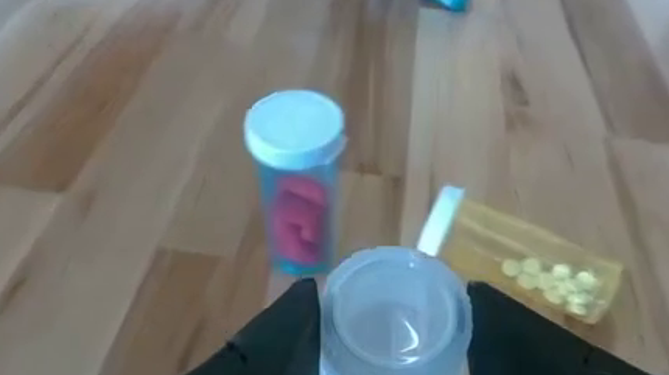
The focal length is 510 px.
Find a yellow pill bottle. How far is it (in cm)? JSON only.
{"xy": [501, 252], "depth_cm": 17.8}
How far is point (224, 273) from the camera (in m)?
0.176
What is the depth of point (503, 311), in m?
0.088
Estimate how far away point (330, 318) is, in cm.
10.0
